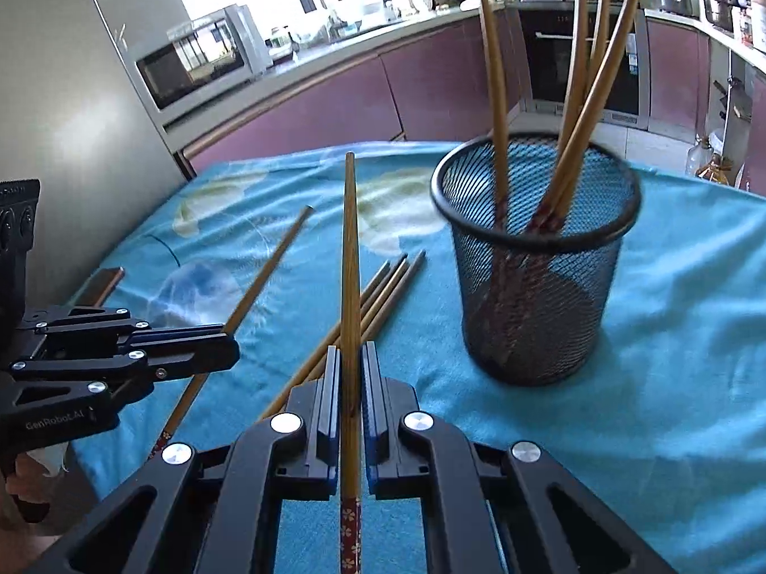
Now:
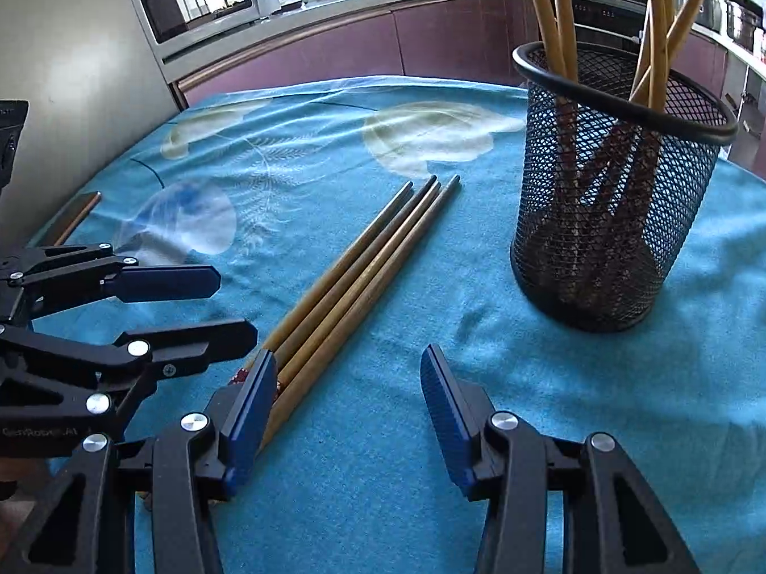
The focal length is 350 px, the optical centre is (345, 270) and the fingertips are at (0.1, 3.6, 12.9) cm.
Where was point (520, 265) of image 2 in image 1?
[467, 335]
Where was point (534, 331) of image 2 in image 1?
[475, 389]
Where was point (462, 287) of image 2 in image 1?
[420, 355]
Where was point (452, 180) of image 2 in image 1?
[419, 255]
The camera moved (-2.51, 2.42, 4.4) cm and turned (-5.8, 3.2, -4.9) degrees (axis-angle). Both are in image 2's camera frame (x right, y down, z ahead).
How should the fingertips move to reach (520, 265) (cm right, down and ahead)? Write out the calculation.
Same point in image 1: (467, 335)
Lens distortion: too large to triangulate
Depth: about 14.6 cm
Right of the camera: about 8.0 cm
Down from the camera: about -0.2 cm
From the fingertips = (right, down, depth) - fingertips = (8.0, -0.2, 14.6) - (0.1, 3.6, 12.9) = (7.9, -3.8, 1.7) cm
Would closing now pinch that exact spot? no
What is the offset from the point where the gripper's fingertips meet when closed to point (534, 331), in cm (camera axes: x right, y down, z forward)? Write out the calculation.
Same point in image 1: (475, 389)
Lens distortion: too large to triangulate
Depth: about 12.8 cm
Right of the camera: about 7.8 cm
Down from the camera: about 2.5 cm
From the fingertips = (right, down, depth) - fingertips = (7.8, 2.5, 12.8) - (0.1, 3.6, 12.9) = (7.7, -1.1, -0.1) cm
Would closing now pinch that exact spot? no
